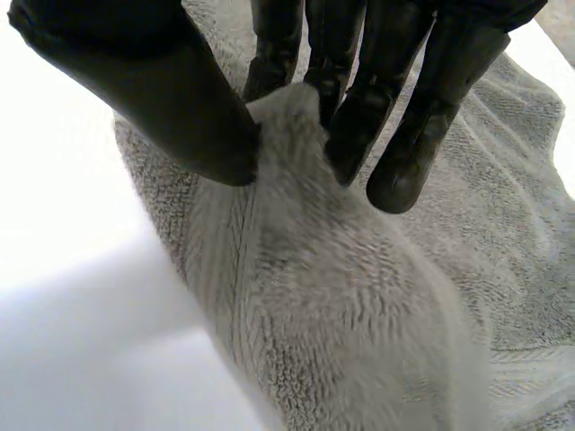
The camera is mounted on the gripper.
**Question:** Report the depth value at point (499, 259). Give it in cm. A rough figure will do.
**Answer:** Looks like 22 centimetres.

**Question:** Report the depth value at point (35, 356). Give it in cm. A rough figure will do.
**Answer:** Looks like 13 centimetres.

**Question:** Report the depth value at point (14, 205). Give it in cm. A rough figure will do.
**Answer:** Looks like 15 centimetres.

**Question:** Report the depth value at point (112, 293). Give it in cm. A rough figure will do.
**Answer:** Looks like 15 centimetres.

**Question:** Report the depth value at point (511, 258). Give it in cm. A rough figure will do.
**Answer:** Looks like 23 centimetres.

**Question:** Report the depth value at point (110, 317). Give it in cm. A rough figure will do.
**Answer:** Looks like 15 centimetres.

